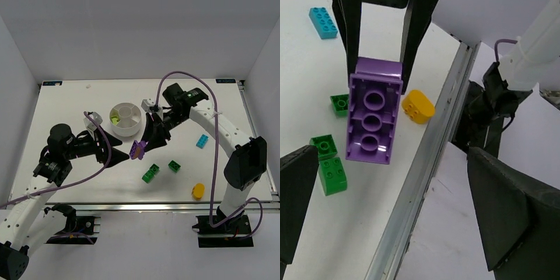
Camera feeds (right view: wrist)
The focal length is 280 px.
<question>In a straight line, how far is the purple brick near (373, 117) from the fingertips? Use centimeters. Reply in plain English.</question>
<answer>That's about 4.2 centimeters.</answer>
